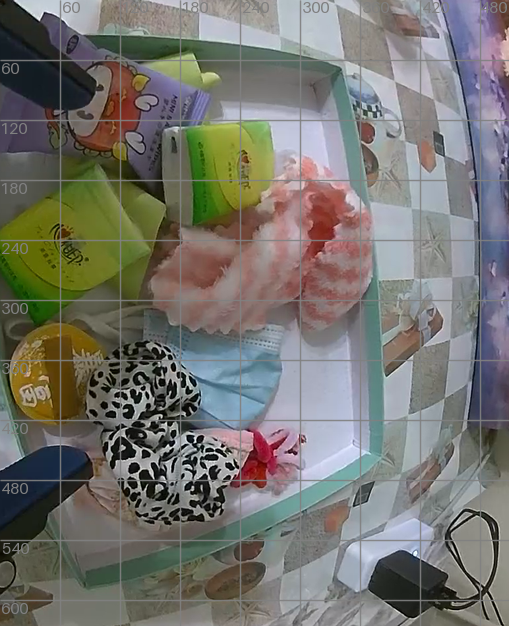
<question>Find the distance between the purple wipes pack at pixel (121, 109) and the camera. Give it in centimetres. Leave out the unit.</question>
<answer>15.4</answer>
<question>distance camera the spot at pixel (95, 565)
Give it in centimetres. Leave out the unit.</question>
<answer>19.6</answer>
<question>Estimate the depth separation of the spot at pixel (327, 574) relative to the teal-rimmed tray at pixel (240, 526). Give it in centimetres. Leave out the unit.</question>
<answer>9.2</answer>
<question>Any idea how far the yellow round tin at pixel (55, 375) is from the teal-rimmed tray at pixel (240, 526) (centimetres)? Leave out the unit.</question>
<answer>15.4</answer>
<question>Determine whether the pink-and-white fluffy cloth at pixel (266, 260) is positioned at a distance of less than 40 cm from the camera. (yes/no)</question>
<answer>yes</answer>
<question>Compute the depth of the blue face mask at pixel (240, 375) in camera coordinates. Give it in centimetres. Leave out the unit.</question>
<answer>22.1</answer>
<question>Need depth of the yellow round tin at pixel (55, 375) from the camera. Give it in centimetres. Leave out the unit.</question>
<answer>16.8</answer>
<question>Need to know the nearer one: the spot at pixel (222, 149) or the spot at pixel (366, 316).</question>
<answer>spot at pixel (222, 149)</answer>
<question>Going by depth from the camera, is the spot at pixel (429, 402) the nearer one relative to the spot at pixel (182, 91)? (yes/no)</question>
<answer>no</answer>
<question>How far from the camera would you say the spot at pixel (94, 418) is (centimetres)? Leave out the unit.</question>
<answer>16.6</answer>
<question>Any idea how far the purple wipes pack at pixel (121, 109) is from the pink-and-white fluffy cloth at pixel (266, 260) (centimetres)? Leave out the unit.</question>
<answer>9.8</answer>
